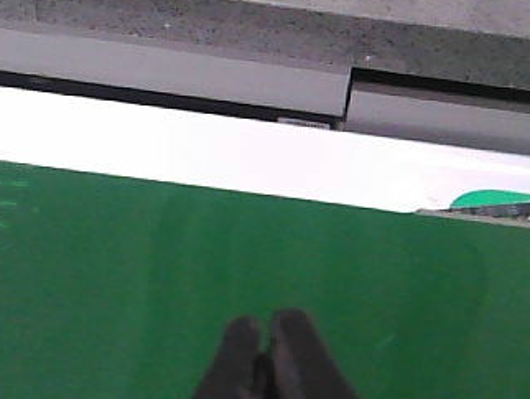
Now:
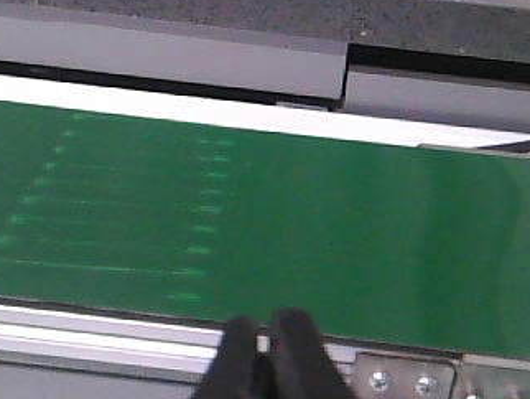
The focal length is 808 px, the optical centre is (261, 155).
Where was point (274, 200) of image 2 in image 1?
[269, 284]
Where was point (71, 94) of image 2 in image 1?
[71, 109]
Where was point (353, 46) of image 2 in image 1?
[356, 70]
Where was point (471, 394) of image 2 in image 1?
out of view
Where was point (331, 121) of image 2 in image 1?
[333, 140]
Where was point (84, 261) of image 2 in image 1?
[80, 366]
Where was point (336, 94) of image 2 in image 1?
[339, 111]
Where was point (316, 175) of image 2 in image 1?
[313, 251]
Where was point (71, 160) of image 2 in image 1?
[68, 235]
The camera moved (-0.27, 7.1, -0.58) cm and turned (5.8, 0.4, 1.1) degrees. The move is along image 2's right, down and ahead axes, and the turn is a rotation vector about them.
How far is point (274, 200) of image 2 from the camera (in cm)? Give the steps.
Same point in image 1: (269, 284)
Lens distortion: small
Corrected for the turn = (269, 284) rotated by (-5.8, -0.4, -1.1) degrees = (267, 369)
Disparity in y = 369 - 200 = 169 px
Pixels from centre = 369 - 155 = 214 px
Depth = (focal length · move down - pixels from centre · move ahead) / disparity = (808 · 7.1 - 214 · (-0.58)) / 169 = (5736.8 - (-124.12)) / 169 = 5860.92 / 169 = 34.7 cm
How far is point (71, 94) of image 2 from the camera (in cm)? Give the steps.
Same point in image 1: (71, 109)
Lens distortion: small
Corrected for the turn = (71, 109) rotated by (-5.8, -0.4, -1.1) degrees = (65, 195)
Disparity in y = 195 - 94 = 101 px
Pixels from centre = 195 - 155 = 40 px
Depth = (focal length · move down - pixels from centre · move ahead) / disparity = (808 · 7.1 - 40 · (-0.58)) / 101 = (5736.8 - (-23.2)) / 101 = 5760 / 101 = 57.0 cm
